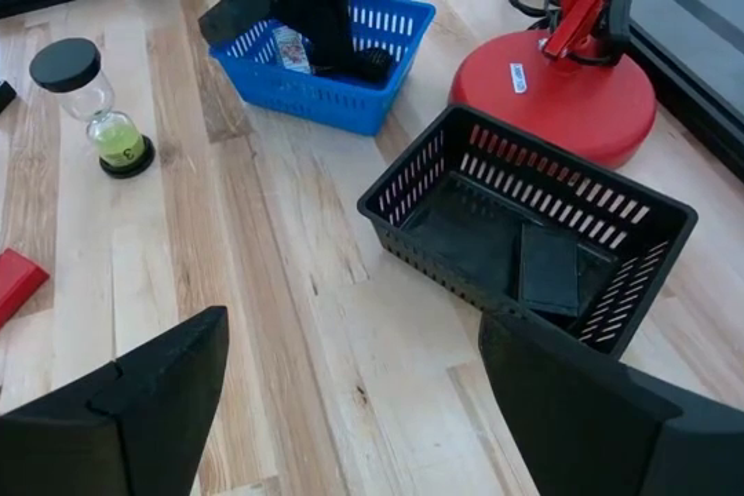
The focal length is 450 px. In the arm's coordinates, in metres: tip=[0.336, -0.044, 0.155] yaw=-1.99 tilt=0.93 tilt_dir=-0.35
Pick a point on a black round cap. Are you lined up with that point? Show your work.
Black round cap: at (66, 64)
Spot straight below the gripper: (360, 443)
Error right in the picture: about -0.180 m
Error up in the picture: about 0.219 m
Picture right, in the arm's axes = (cos(yaw), sin(yaw)) = (cos(-1.99), sin(-1.99)) = (-0.407, -0.913)
Picture up, in the arm's axes = (-sin(yaw), cos(yaw)) = (0.913, -0.407)
Move = error right * picture right + error up * picture up = -0.180 * (-0.407, -0.913) + 0.219 * (0.913, -0.407) = (0.273, 0.075) m
Target = tip + move = (0.336, -0.044) + (0.273, 0.075) = (0.609, 0.031) m
Length of the move = sqrt(0.273^2 + 0.075^2) = 0.283 m
Lined up (within 0.02 m)? 0.283 >= 0.02, so no
